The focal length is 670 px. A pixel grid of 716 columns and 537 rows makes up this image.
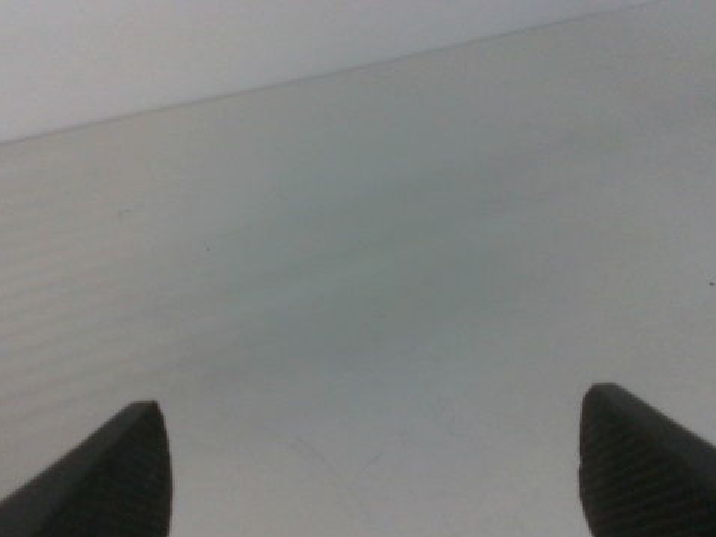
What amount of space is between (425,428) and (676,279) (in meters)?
0.210

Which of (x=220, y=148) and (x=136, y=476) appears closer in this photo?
(x=136, y=476)

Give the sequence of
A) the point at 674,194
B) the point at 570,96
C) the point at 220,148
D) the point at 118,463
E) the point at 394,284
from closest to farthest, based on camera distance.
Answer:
the point at 118,463 < the point at 394,284 < the point at 674,194 < the point at 220,148 < the point at 570,96

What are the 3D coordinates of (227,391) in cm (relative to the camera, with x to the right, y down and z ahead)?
(-7.7, 7.2, 39.8)

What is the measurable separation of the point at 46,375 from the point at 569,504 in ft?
1.004

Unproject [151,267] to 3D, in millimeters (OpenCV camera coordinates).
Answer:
(-142, -1, 467)

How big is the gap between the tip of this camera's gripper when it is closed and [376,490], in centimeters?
25.2

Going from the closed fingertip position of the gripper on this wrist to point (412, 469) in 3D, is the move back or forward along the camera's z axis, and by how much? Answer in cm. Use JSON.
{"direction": "forward", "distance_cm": 24.5}

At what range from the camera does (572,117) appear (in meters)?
0.590

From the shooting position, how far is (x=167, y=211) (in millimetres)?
507

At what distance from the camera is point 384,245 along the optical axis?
0.482 meters

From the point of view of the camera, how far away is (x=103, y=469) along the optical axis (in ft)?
0.300

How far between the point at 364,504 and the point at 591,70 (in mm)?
477

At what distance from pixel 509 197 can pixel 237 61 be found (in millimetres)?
261

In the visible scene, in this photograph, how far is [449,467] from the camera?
14.38 inches

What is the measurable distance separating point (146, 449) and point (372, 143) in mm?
480

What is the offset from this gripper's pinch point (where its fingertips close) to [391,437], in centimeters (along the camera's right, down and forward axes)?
(1.5, 6.4, 25.8)

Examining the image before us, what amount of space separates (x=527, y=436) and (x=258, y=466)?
14.9cm

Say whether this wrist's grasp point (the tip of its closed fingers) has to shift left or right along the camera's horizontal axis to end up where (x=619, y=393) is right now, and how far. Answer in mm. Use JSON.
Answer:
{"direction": "right", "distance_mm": 39}

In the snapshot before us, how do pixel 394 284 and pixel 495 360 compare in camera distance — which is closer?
pixel 495 360

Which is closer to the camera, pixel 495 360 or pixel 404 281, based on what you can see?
pixel 495 360

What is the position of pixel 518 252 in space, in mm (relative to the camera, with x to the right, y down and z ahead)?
(113, -11, 477)

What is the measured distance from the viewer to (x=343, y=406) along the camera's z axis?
15.42 inches

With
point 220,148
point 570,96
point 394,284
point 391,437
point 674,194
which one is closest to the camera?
point 391,437

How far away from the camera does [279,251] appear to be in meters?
0.479

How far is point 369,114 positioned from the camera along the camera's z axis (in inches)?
23.41

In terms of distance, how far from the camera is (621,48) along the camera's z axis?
66.9 centimetres
